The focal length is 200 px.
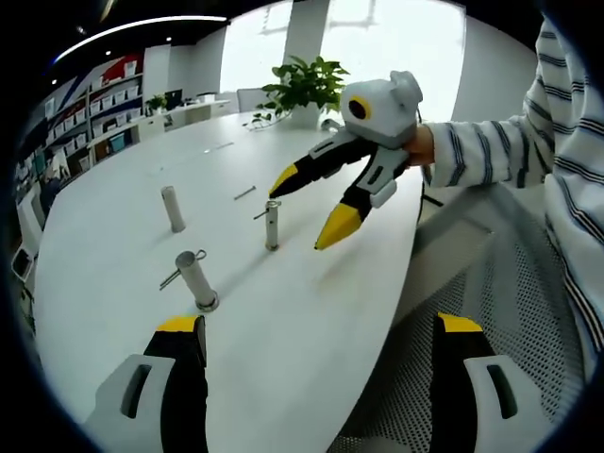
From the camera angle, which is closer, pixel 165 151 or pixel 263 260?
pixel 263 260

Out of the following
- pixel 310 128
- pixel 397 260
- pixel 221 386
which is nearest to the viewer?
pixel 221 386

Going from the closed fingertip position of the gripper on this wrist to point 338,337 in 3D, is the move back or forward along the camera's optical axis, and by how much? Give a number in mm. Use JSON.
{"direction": "forward", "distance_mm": 52}

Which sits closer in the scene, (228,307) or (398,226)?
(228,307)

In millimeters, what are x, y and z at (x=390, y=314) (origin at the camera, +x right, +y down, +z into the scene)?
(81, 92, 191)

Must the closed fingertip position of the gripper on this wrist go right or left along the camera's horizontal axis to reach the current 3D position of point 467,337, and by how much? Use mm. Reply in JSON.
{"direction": "right", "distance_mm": 71}

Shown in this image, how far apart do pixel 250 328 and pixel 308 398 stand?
0.08 metres

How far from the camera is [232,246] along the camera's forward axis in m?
0.24

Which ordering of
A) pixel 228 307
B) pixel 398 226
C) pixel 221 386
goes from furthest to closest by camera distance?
pixel 398 226
pixel 228 307
pixel 221 386

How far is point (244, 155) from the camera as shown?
48.3 centimetres

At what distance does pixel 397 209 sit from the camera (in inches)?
14.23

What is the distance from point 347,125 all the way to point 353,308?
0.20 m

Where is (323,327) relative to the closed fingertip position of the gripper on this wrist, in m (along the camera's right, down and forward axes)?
(0.004, 0.034, 0.059)

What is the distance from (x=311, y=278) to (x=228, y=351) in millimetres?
119

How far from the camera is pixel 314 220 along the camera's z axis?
0.984ft

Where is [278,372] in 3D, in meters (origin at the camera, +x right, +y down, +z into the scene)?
(-0.031, 0.120, 0.135)

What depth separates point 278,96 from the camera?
767mm

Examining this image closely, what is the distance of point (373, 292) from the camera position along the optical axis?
0.695 ft

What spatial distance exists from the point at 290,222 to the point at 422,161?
201 mm

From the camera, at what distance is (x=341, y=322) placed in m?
0.18

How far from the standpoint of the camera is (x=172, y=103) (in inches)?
89.93

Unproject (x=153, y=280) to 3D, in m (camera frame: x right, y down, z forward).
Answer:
(-0.193, 0.060, 0.173)

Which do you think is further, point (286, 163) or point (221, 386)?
point (286, 163)

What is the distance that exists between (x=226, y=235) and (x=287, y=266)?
0.10 meters

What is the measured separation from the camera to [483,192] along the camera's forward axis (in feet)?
0.68

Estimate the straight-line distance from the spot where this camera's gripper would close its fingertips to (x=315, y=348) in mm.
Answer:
63

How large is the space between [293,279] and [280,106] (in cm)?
79.4
